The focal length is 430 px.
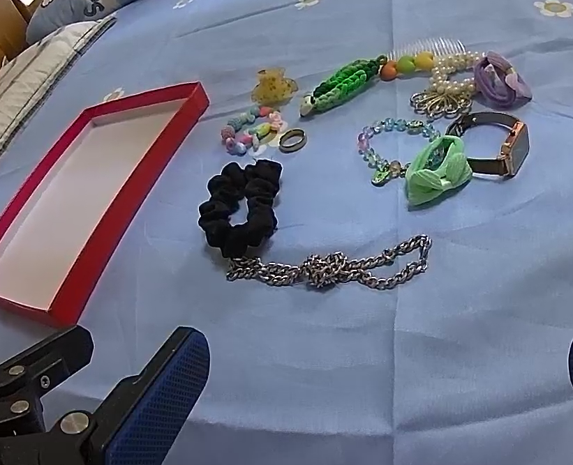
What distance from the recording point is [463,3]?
40.5 centimetres

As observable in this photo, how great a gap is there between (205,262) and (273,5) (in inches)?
17.77

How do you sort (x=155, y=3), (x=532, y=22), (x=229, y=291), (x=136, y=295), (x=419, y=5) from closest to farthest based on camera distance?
(x=229, y=291), (x=136, y=295), (x=532, y=22), (x=419, y=5), (x=155, y=3)

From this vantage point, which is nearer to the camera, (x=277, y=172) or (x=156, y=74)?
(x=277, y=172)

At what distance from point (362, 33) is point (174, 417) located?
0.437 meters

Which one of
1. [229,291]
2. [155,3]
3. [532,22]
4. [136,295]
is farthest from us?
[155,3]

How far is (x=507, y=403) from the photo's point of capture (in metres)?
0.159

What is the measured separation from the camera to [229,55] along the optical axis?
0.512 meters

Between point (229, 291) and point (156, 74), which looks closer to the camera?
point (229, 291)

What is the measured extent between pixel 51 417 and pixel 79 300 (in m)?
0.093

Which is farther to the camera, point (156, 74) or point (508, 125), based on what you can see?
point (156, 74)

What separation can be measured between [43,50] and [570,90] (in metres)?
0.975

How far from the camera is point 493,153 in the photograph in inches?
10.23

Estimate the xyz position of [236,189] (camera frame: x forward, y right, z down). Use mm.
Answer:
(312, -37, -31)

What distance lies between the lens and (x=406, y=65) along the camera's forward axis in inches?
13.77

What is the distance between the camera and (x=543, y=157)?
9.43 inches

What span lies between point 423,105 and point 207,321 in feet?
0.751

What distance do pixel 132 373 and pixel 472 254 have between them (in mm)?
218

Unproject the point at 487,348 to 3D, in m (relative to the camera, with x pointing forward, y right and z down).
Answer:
(0.179, 0.091, 0.056)

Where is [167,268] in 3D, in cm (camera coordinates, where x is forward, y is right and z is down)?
(30.4, -8.7, 2.6)

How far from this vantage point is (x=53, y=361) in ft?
0.493

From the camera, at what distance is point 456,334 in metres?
0.190

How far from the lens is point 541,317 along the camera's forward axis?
0.576 feet
